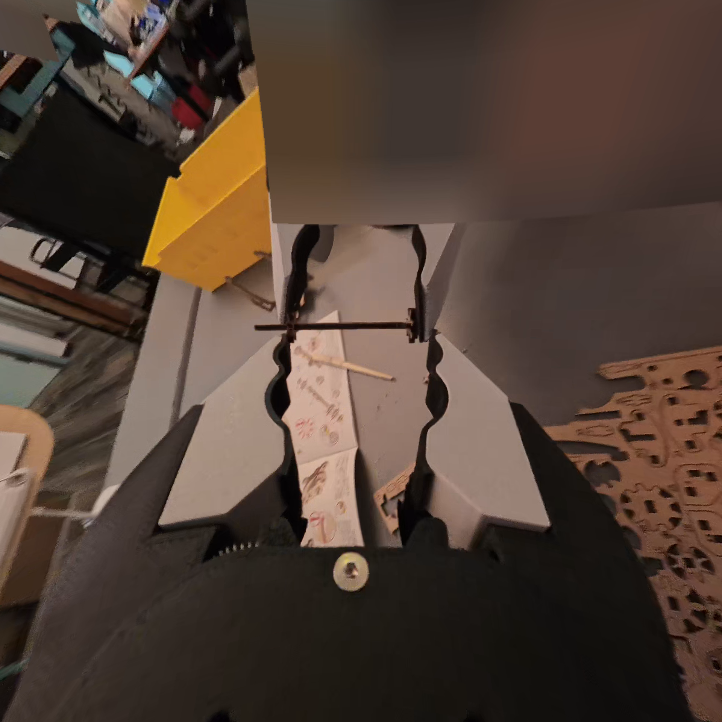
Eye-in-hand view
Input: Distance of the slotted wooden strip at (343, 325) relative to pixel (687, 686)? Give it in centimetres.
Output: 22.6 cm.
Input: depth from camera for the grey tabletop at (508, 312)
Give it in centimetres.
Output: 24.2 cm.
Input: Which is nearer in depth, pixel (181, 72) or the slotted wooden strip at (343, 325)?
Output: The slotted wooden strip at (343, 325).
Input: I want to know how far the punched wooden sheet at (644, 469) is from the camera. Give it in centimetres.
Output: 16.9 cm.
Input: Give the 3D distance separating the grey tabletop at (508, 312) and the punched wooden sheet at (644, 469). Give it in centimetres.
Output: 13.0 cm.
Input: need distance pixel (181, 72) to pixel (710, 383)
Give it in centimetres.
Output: 500.7 cm.
